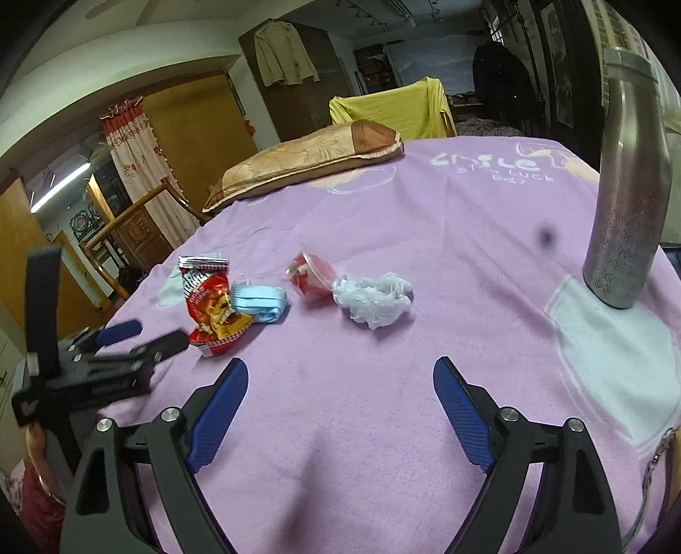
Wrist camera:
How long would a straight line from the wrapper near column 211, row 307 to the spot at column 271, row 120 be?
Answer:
263.2 cm.
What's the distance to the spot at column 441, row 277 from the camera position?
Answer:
23.1 cm.
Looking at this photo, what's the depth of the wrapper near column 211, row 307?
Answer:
23.4 cm.
